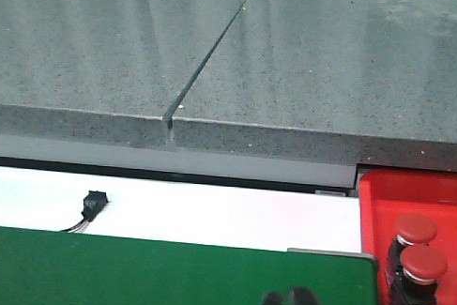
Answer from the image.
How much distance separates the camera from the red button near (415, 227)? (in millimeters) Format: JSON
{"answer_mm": 416}
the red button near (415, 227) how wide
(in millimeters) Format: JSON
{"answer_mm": 37}
